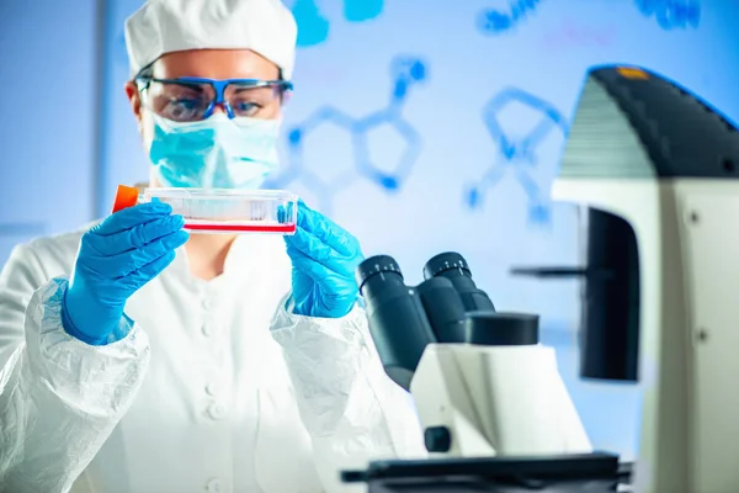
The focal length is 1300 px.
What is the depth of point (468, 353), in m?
0.849
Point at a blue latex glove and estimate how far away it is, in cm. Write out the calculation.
Position in the image: (118, 266)
Endpoints: (68, 333), (166, 203)
Size in pixels = √((166 − 68)² + (333 − 203)²) = 163 px
True size ≈ 14.0 cm
Distance = focal length × true size ÷ size in pixels = 1300 × 14.0 ÷ 163 = 111.7 cm
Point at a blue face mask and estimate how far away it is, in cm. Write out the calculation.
Position in the image: (214, 152)
Endpoints: (149, 153), (276, 150)
Size in pixels = √((276 − 149)² + (153 − 150)²) = 127 px
True size ≈ 13.2 cm
Distance = focal length × true size ÷ size in pixels = 1300 × 13.2 ÷ 127 = 135.1 cm
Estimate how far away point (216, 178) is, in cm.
136.0
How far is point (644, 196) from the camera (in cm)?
78.3
